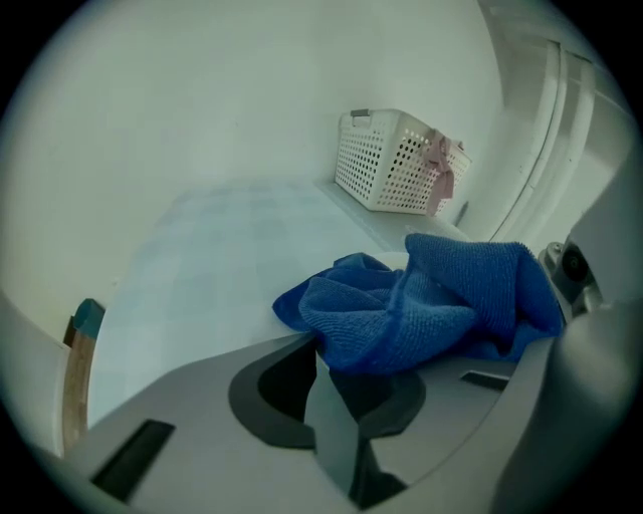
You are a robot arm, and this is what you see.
[request] Which sits in front relative to the camera, the spot at (x=386, y=234) or the spot at (x=414, y=200)?
[reply] the spot at (x=386, y=234)
[request] What is the direct line distance between the spot at (x=268, y=171) and the spot at (x=386, y=234)? No need to be exact.
[reply] 38 cm
[request] How far apart are the spot at (x=198, y=213) and the spot at (x=414, y=200) in real space, point to point? No need to be exact.
[reply] 52 cm
[request] Estimate depth: the spot at (x=258, y=322). No need to be exact.
[reply] 14 cm
[request] How far is the spot at (x=270, y=184) from the spot at (x=258, y=322)? No need to be exact.
[reply] 39 cm
